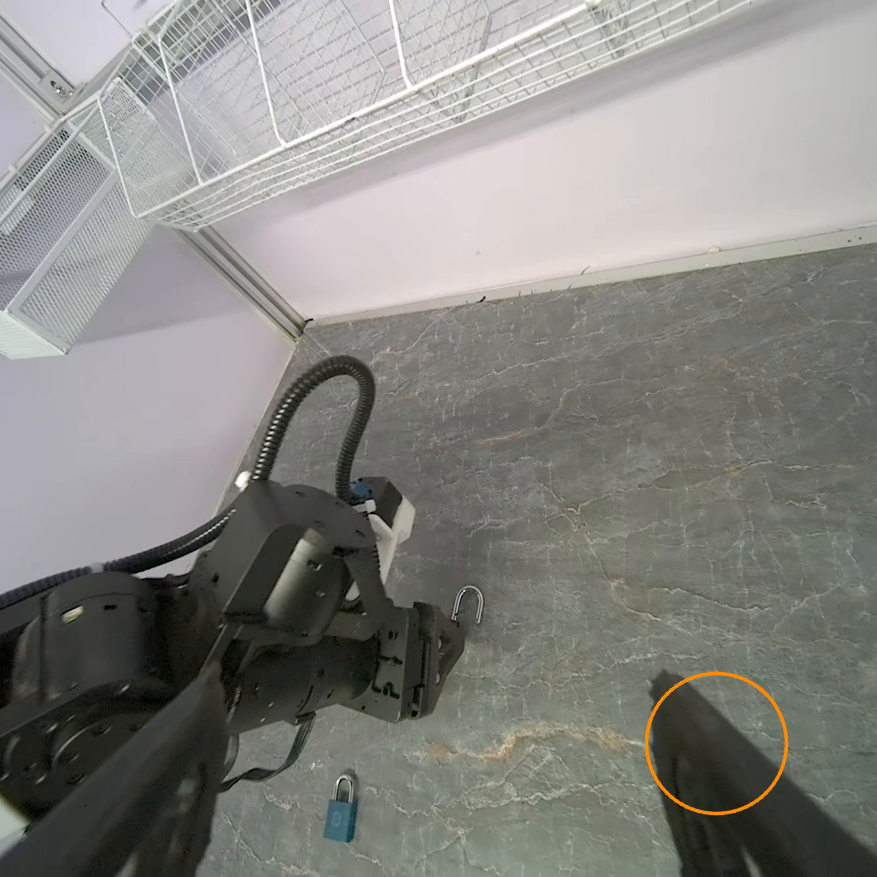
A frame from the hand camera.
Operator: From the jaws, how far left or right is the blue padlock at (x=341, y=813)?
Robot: 7.8 centimeters to the left
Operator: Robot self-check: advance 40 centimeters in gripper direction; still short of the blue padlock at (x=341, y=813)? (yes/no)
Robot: no
